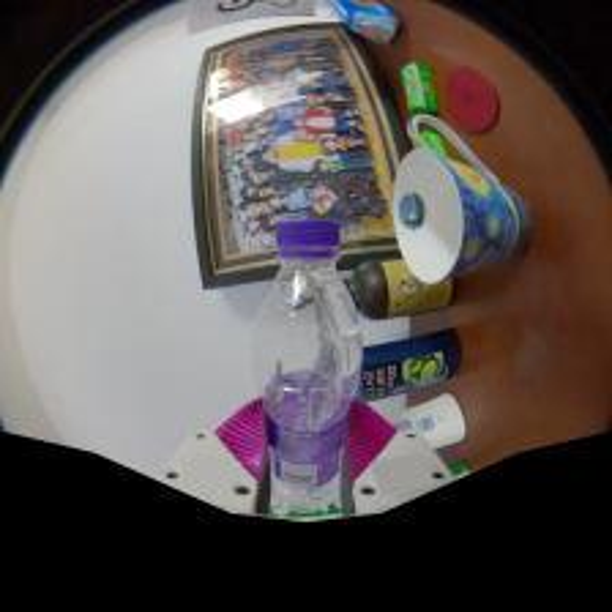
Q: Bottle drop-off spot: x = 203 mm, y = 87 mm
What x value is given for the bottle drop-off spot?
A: 203 mm
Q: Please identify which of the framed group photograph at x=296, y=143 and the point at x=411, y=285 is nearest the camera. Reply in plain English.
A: The point at x=411, y=285, it seems.
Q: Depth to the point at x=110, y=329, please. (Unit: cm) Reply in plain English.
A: About 41.7 cm.
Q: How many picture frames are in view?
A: One
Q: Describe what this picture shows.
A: A gripper with pink ridged fingers holds a clear bottle in front of a framed group photo, a painted mug and various small items on a brown wooden surface.
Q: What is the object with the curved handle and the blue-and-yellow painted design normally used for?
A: It is normally used for drinking beverages such as tea or coffee.
